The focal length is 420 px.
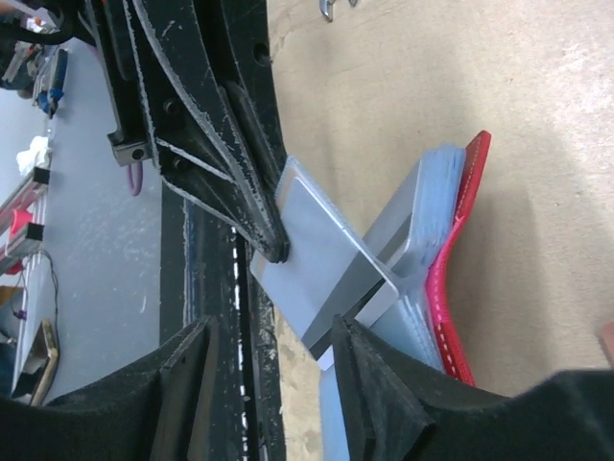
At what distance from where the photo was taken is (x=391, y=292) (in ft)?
0.427

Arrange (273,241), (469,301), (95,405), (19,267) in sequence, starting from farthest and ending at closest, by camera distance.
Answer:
(19,267)
(469,301)
(273,241)
(95,405)

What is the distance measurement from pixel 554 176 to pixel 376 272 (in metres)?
0.117

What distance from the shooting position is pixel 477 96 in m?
0.230

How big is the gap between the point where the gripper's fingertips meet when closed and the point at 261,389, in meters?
0.172

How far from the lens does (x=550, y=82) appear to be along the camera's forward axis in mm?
207

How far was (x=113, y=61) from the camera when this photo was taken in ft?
0.566

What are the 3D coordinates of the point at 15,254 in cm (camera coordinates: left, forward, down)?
(55.5, 75.3, 4.7)

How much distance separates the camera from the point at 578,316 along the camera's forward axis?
0.181 meters

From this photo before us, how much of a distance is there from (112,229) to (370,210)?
1.218 ft

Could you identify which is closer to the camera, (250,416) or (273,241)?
(273,241)

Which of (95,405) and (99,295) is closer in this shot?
(95,405)

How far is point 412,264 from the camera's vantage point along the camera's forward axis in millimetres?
138

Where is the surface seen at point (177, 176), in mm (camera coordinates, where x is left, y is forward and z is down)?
(64, 201, -27)

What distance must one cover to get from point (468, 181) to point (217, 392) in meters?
0.254

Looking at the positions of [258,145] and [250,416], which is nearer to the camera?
[258,145]

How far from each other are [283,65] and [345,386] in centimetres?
29.4

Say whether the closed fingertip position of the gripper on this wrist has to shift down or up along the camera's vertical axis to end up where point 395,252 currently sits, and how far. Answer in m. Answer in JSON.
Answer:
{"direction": "up", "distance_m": 0.030}

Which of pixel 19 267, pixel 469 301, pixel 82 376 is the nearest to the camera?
pixel 469 301

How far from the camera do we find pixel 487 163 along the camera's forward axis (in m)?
0.219

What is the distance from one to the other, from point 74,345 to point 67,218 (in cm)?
21.7

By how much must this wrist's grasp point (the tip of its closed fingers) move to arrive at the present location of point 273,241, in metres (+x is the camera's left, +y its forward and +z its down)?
(0.002, 0.021, -0.033)

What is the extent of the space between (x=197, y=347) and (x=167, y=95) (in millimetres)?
116

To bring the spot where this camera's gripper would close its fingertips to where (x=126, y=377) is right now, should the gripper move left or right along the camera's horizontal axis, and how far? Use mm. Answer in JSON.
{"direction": "left", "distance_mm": 27}

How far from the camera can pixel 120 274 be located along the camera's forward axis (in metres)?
0.465

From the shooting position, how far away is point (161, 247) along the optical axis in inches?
16.25

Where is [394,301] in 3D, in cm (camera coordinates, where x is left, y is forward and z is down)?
(-2.7, 12.9, 2.2)
